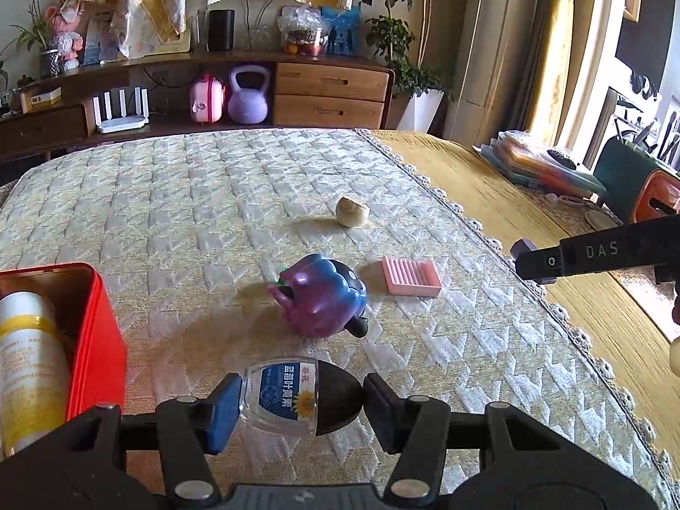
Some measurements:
To touch the cream figurine, would the camera have to travel farther than the purple-and-blue toy is from it?
yes
Assuming the purple-and-blue toy and the cream figurine were identical in real size, which would cover fewer pixels, the purple-and-blue toy or the cream figurine?
the cream figurine
